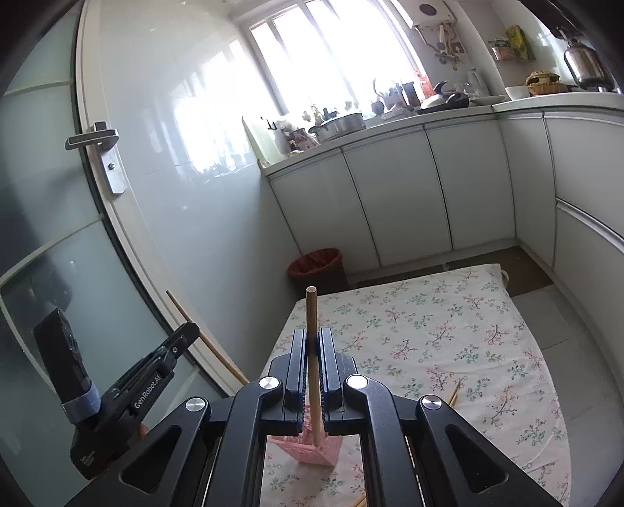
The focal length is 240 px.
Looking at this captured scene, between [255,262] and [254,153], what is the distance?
1.865 feet

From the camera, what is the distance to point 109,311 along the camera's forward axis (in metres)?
0.292

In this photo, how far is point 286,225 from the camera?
3.996ft

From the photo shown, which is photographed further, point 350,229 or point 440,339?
point 350,229

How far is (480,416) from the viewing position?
256 mm

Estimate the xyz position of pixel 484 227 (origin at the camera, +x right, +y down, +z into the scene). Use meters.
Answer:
(0.866, -0.236, 0.975)

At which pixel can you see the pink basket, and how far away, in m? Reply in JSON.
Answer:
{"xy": [312, 452], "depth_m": 0.265}

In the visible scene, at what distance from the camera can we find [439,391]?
1.101 ft

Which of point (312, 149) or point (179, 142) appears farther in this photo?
point (312, 149)

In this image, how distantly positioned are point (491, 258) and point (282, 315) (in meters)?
1.107

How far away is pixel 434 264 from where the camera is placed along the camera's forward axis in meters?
1.147

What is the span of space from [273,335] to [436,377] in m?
0.671

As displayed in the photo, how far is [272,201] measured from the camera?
114.0 cm

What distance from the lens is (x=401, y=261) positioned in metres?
1.186

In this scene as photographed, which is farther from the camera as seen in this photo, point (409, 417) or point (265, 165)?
point (265, 165)

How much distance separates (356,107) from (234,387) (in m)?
1.709

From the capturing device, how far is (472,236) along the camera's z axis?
1.018 meters

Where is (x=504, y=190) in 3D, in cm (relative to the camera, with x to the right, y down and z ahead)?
(93.4, -40.8, 84.9)

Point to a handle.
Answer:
(94, 137)
